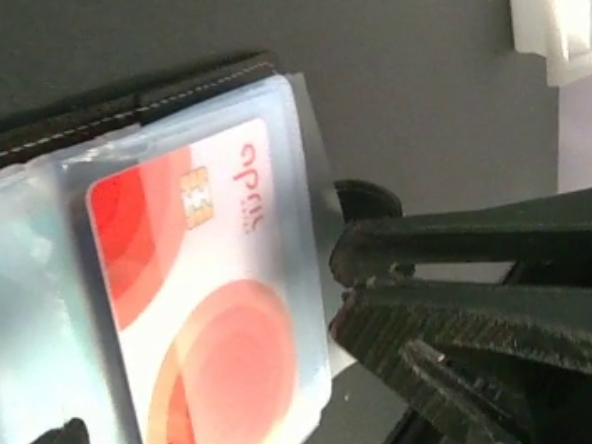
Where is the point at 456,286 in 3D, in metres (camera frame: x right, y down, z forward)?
(0.033, 0.013, 0.138)

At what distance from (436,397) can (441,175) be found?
17.7 centimetres

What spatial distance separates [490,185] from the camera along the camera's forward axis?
0.385 m

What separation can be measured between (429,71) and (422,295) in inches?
6.71

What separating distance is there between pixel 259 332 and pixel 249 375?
1.1cm

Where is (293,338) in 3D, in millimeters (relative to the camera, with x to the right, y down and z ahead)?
(-1, 30, 172)

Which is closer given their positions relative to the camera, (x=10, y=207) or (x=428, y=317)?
(x=10, y=207)

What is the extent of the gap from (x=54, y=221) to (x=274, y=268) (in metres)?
0.066

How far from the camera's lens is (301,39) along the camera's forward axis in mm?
191

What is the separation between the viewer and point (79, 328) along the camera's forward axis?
111 millimetres

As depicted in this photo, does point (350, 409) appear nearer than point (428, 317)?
No

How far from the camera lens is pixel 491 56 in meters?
0.374

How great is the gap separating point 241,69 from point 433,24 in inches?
5.87

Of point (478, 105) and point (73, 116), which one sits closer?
point (73, 116)

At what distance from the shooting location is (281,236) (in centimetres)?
16.3

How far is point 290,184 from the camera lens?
16.5 cm

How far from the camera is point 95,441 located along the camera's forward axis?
0.377ft

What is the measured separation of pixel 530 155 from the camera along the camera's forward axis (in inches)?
18.91

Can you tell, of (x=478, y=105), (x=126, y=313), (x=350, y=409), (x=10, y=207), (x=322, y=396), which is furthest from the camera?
(x=478, y=105)

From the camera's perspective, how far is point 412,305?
0.441 ft

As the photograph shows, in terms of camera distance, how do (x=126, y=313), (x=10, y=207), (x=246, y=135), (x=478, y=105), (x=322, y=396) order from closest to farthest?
(x=10, y=207)
(x=126, y=313)
(x=246, y=135)
(x=322, y=396)
(x=478, y=105)

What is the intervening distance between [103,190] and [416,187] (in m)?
0.187

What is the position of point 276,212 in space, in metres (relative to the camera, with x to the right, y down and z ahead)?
(-0.005, -0.002, 0.161)
